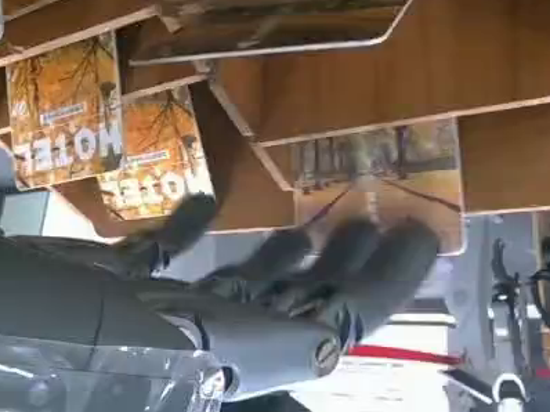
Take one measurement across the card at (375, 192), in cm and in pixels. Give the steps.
Real size ≈ 5.2 cm
Endpoints: (296, 199), (460, 186)
Size in pixels = sqrt((460 - 296)^2 + (199 - 186)^2) = 165 px
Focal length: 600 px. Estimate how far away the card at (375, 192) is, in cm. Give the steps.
Depth = focal length * real size / size in pixels = 600 * 5.2 / 165 = 18.9 cm
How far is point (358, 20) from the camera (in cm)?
12.3
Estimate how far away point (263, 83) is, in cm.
18.4
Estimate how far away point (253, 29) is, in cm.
13.2
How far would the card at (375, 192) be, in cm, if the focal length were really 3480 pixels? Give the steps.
Depth = focal length * real size / size in pixels = 3480 * 5.2 / 165 = 109.7 cm
